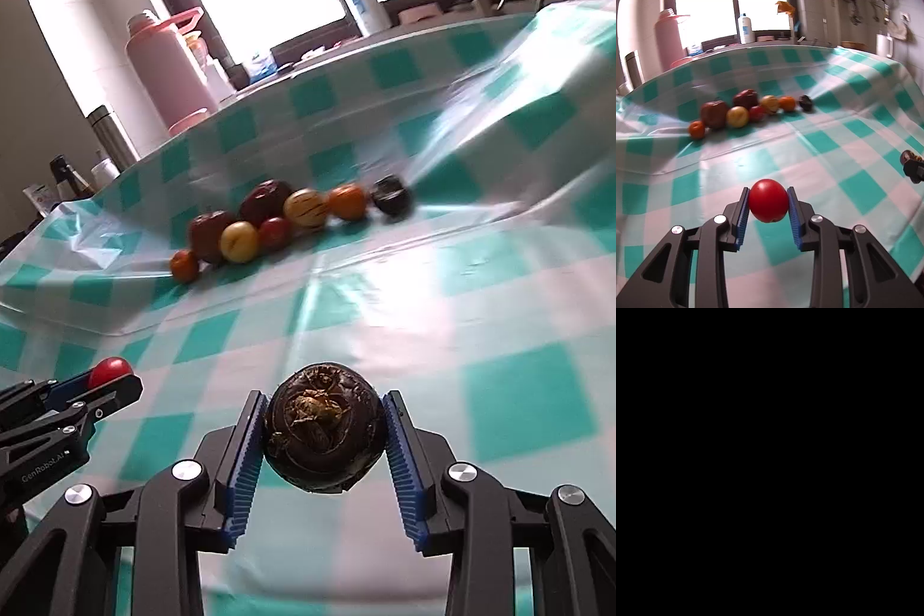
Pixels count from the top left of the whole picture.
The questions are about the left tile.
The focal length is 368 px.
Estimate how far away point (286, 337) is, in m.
0.25
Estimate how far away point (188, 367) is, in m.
0.28
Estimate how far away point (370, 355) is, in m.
0.21
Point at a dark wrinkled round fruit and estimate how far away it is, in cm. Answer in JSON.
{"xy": [322, 429], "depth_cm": 10.2}
